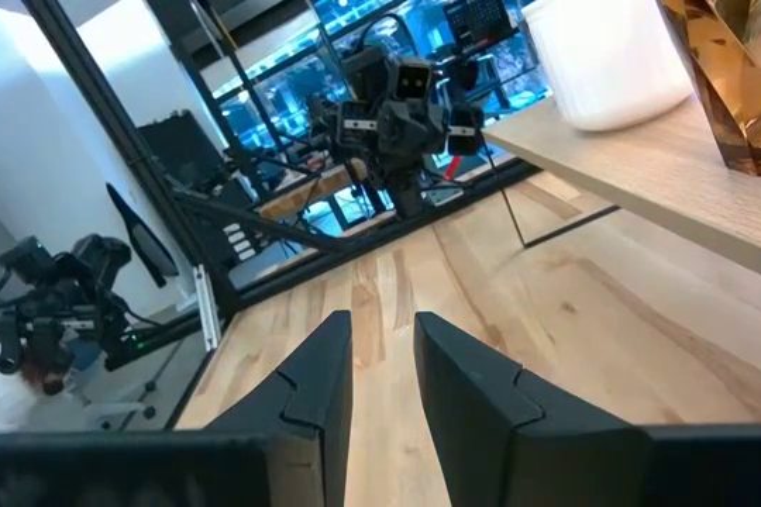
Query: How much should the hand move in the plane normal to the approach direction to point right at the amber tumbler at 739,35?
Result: 131 millimeters right / 72 millimeters up.
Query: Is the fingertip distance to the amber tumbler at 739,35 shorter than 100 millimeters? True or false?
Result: False.
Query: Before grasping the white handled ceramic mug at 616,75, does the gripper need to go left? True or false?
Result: False.
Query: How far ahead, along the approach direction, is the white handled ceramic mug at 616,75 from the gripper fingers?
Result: About 183 millimeters.
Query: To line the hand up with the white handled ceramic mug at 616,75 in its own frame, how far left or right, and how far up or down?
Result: 140 millimeters right / 59 millimeters up.
